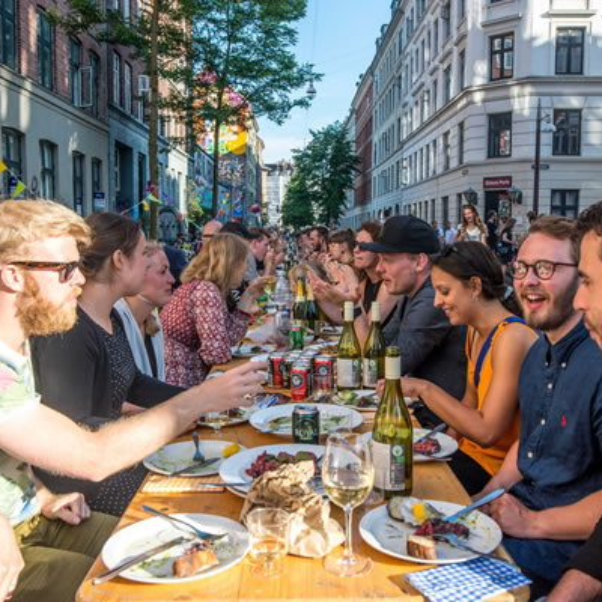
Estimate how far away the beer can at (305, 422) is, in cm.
258.2
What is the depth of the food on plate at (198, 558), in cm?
162.8
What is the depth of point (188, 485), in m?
2.238
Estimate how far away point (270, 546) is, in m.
1.666
